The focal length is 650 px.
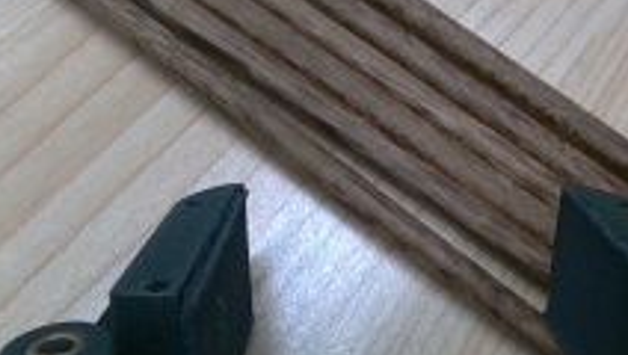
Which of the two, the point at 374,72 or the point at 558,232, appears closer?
the point at 558,232

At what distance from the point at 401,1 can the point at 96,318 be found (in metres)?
0.08

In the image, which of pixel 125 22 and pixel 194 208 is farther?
pixel 125 22

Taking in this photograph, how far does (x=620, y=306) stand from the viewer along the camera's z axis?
75 millimetres

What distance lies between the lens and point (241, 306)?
0.09 metres

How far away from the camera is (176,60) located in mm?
131

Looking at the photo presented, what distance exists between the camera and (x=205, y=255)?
8.0 centimetres

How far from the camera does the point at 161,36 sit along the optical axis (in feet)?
0.44

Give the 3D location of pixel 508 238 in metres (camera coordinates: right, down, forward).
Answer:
(0.034, 0.011, 0.111)

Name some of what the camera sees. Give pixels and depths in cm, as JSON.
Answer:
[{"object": "sticks", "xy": [431, 125], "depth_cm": 12.1}]

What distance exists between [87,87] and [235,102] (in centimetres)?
3.0

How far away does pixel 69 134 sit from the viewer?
12.7cm

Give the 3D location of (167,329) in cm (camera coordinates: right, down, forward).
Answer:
(-1.6, 1.7, 7.0)

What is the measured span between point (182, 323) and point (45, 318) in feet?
0.17

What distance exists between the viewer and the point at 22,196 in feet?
0.40

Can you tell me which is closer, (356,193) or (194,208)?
(194,208)

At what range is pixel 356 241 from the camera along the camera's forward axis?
0.12 meters
